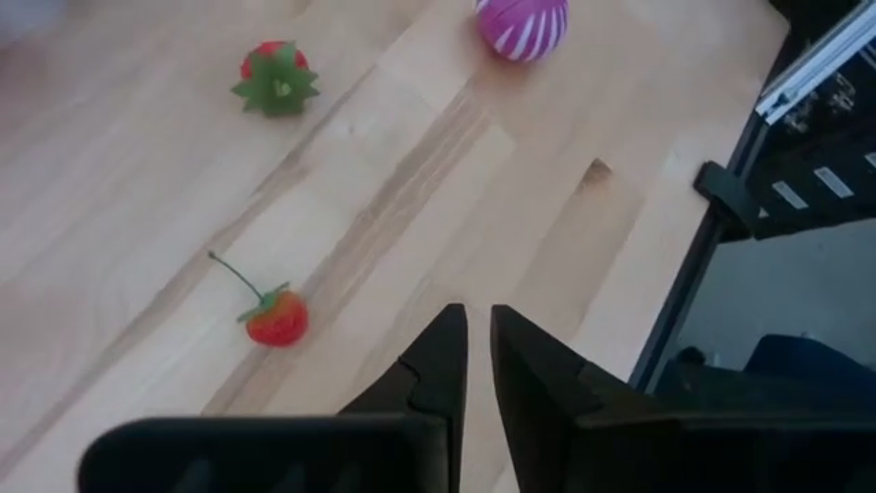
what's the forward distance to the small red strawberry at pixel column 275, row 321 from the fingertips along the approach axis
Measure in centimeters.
7.5 centimeters
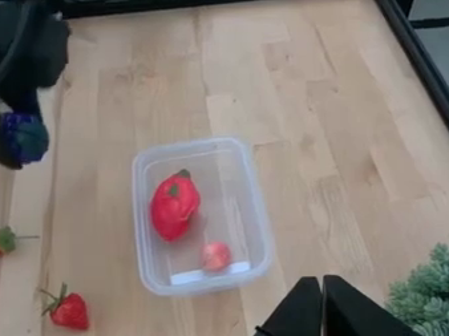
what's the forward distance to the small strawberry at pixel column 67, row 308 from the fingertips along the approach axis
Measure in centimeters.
23.9 centimeters
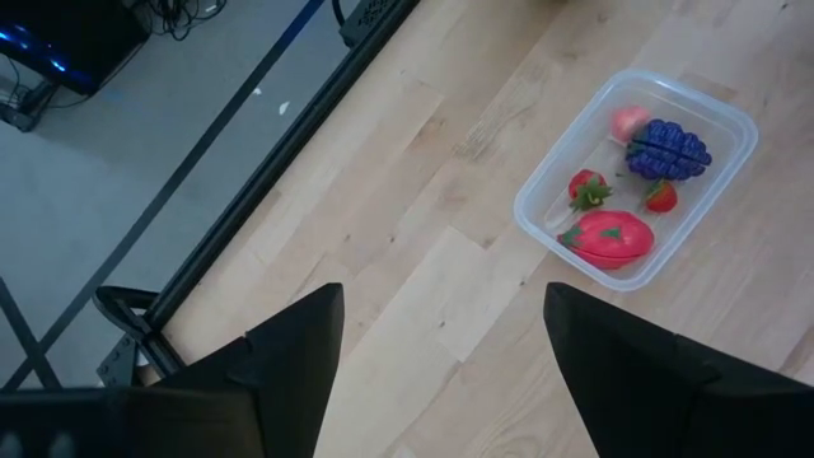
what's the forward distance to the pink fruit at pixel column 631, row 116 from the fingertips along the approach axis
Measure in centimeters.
28.1 centimeters
